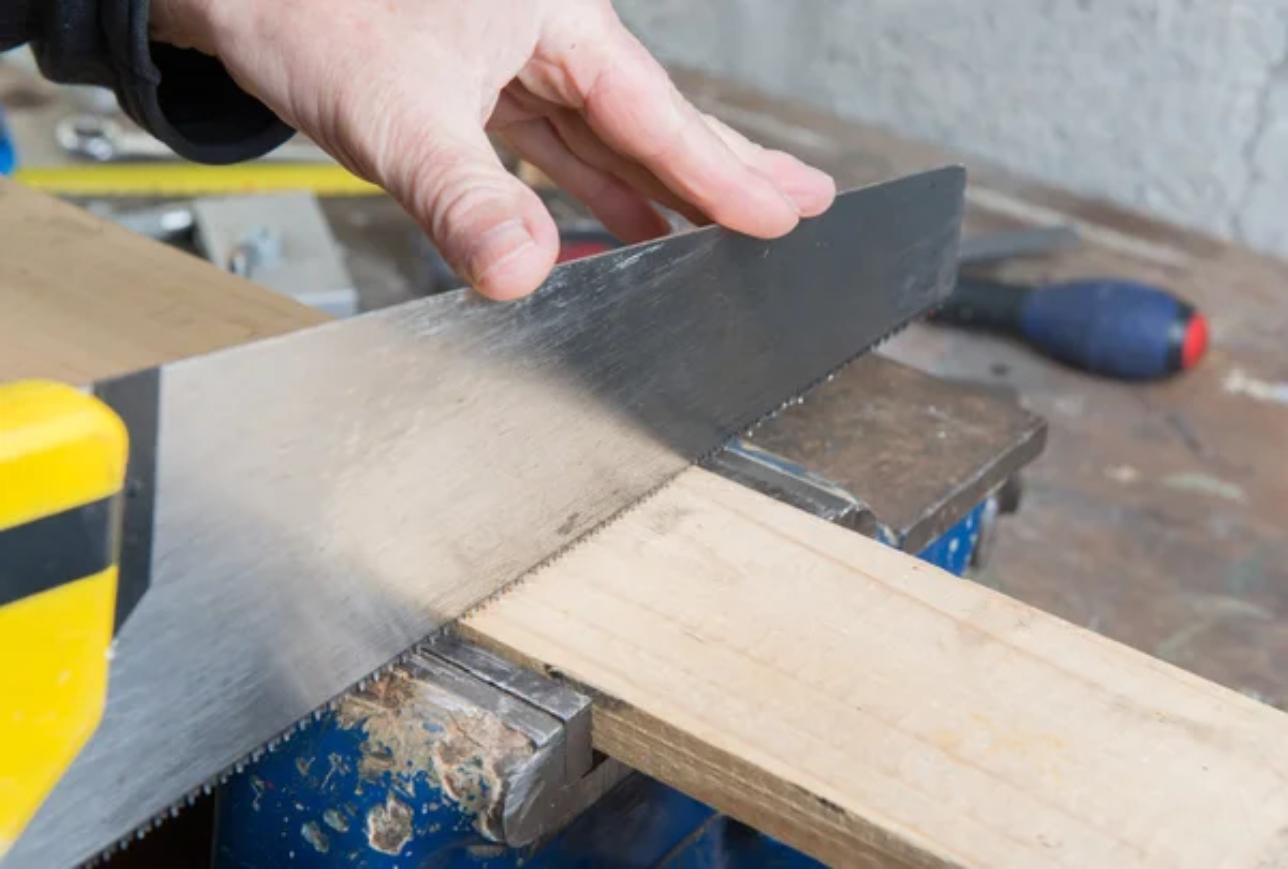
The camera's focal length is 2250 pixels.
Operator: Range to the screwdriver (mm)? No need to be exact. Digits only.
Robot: 1026
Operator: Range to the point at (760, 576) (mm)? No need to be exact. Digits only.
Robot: 598
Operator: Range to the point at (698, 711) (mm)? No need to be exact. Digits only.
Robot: 561
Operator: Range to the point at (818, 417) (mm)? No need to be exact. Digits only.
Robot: 727
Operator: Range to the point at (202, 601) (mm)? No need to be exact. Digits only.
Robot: 540
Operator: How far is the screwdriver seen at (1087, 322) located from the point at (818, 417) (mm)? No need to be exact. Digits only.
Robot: 336
